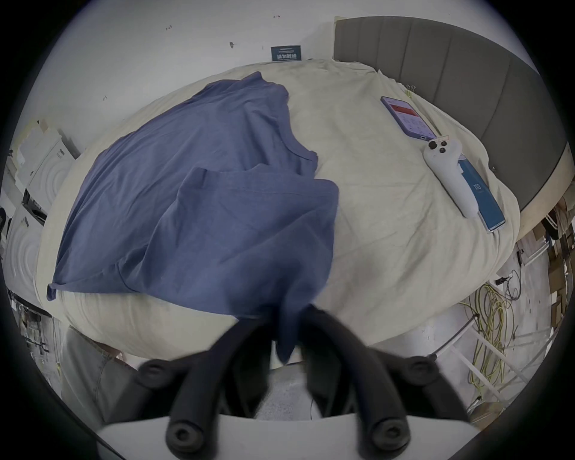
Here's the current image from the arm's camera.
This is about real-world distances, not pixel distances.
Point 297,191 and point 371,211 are 7.5 cm apart.
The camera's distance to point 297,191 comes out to 14.2 cm.
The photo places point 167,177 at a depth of 20.2 cm.
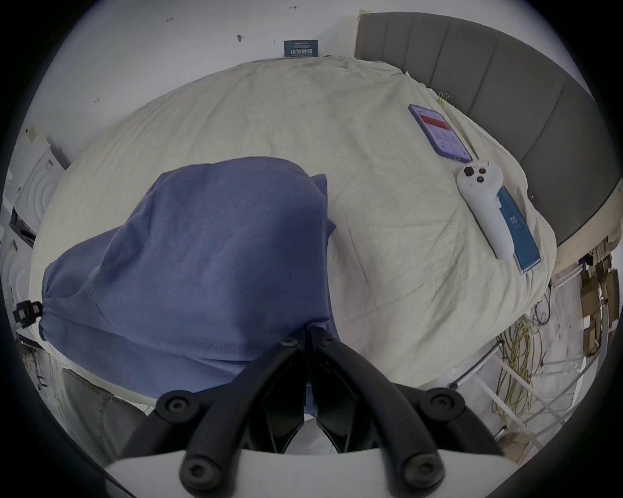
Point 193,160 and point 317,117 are 18.7 cm apart.
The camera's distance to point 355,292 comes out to 13.6 cm.
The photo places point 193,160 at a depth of 19.9 cm.
